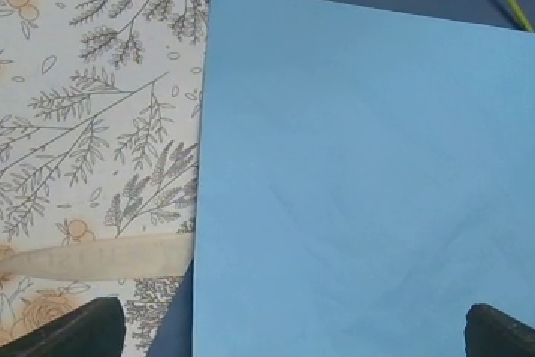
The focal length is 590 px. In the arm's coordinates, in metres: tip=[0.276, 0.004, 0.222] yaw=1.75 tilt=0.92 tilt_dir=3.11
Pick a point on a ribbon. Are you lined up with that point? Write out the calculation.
Ribbon: at (151, 254)
Spot straight below the gripper: (205, 281)
Offset right in the picture: about -0.030 m
Offset up in the picture: about 0.016 m
Picture right, in the arm's axes = (cos(yaw), sin(yaw)) = (cos(1.75), sin(1.75)) = (-0.178, 0.984)
Picture up, in the arm's axes = (-sin(yaw), cos(yaw)) = (-0.984, -0.178)
Move = offset right * picture right + offset up * picture up = -0.030 * (-0.178, 0.984) + 0.016 * (-0.984, -0.178) = (-0.010, -0.032) m
Goal = tip + move = (0.276, 0.004) + (-0.010, -0.032) = (0.266, -0.028) m
Distance to move = sqrt((-0.010)^2 + (-0.032)^2) = 0.034 m
Lined up (within 0.02 m)? 0.034 >= 0.02, so no
